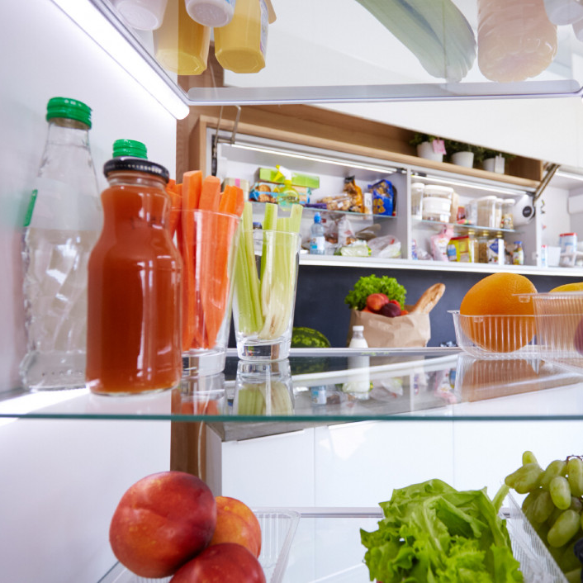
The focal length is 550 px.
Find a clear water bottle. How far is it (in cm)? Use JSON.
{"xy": [59, 252], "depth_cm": 41.9}
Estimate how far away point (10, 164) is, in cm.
41.2
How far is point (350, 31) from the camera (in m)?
0.63
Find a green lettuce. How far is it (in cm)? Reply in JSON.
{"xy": [439, 537], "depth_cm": 49.5}
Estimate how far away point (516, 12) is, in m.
0.57
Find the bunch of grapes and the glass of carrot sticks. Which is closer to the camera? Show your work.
Bunch of grapes: pixel (578, 498), depth ≈ 56.4 cm
Glass of carrot sticks: pixel (206, 267), depth ≈ 48.3 cm
Comparison: 48.3 < 56.4
Closer: glass of carrot sticks
